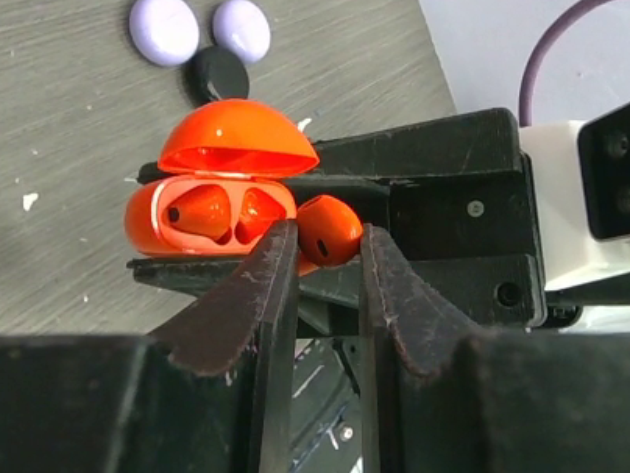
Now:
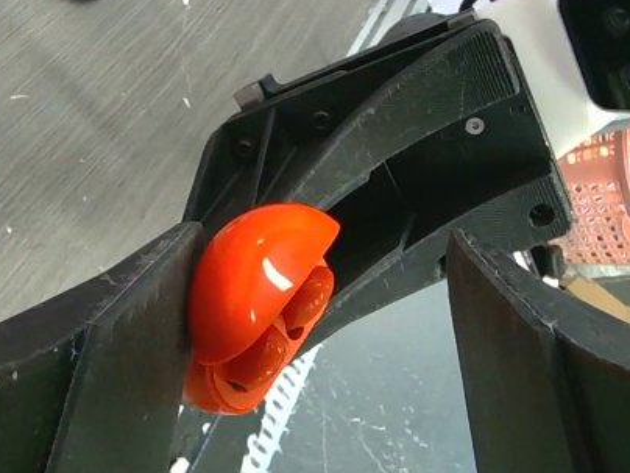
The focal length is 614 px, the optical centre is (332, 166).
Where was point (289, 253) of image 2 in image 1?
moved
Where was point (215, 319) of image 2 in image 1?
moved
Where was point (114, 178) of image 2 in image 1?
hidden
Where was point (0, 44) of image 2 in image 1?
[130, 131]
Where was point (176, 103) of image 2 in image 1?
hidden
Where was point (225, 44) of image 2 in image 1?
hidden
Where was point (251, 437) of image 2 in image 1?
out of view
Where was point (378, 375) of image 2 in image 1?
out of view
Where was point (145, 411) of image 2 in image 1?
on the gripper
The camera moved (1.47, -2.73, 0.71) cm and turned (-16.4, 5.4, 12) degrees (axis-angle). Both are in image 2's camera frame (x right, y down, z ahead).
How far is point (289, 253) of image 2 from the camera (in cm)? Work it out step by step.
Match in image 1: it moved, so can't triangulate
Estimated depth ≈ 13.1 cm
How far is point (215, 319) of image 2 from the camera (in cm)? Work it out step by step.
Match in image 1: it moved, so can't triangulate
Estimated depth ≈ 12.3 cm
